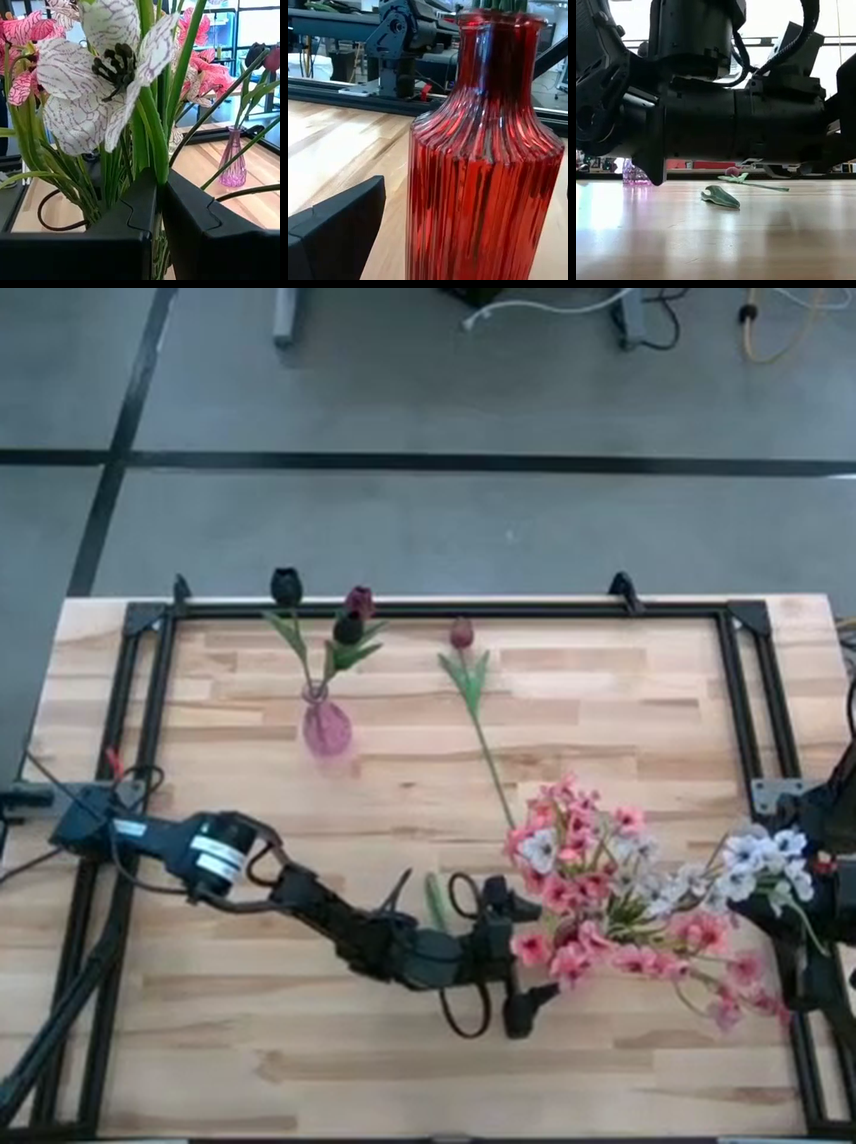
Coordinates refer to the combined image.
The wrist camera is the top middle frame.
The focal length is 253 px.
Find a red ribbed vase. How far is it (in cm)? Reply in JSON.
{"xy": [485, 162], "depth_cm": 7.2}
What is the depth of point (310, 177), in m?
0.205
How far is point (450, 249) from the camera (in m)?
0.086
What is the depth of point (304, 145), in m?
0.261
